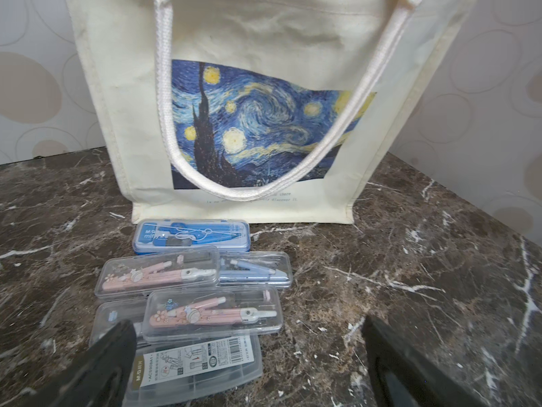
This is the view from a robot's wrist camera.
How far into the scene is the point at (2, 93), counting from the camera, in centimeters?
Approximately 32.6 centimeters.
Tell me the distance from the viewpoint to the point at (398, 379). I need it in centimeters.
Roughly 7.9 centimeters.
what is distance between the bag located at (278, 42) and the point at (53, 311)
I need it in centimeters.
Approximately 34.2 centimeters.
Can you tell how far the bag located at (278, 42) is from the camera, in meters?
Somewhere near 0.200 meters.
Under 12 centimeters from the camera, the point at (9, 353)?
no
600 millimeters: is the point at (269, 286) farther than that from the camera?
no
